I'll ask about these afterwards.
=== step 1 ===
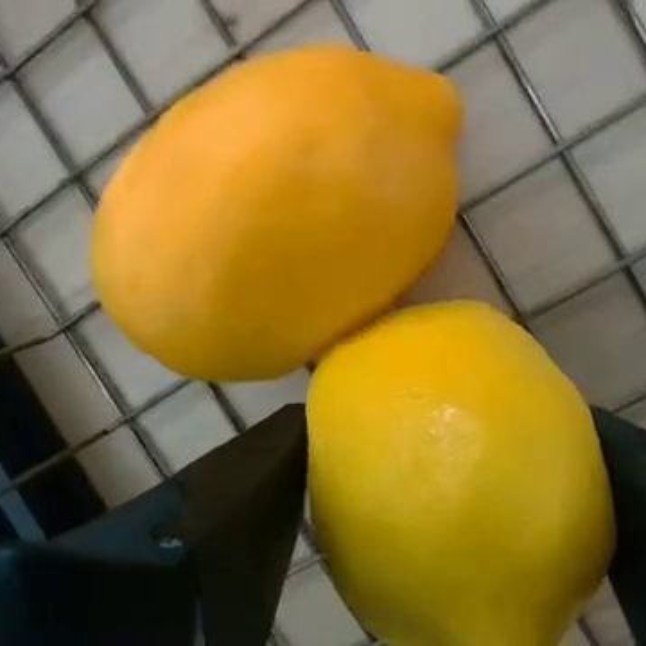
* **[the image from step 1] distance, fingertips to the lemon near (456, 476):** 33 mm.
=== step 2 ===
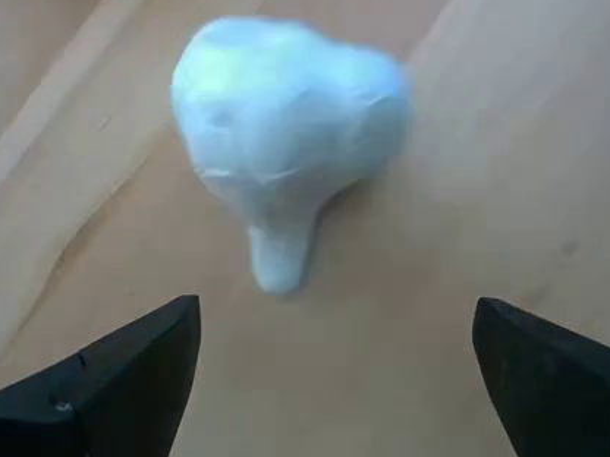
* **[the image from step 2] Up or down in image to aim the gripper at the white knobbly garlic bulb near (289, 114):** Up.
